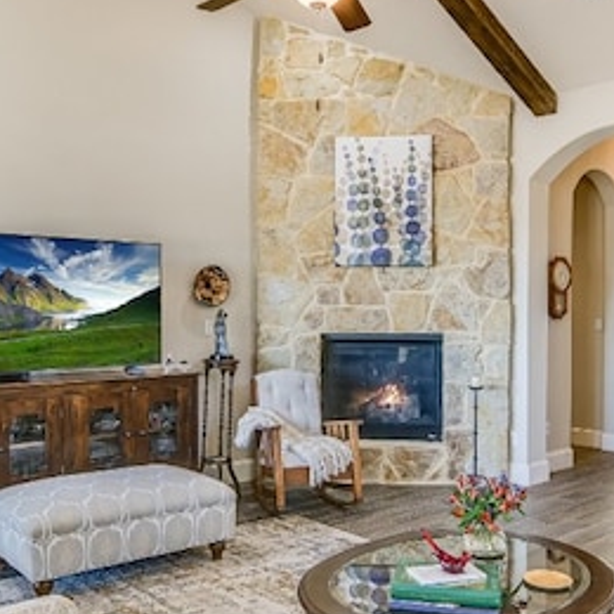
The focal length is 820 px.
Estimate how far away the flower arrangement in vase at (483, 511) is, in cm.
270.3
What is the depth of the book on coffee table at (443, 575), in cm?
245.7
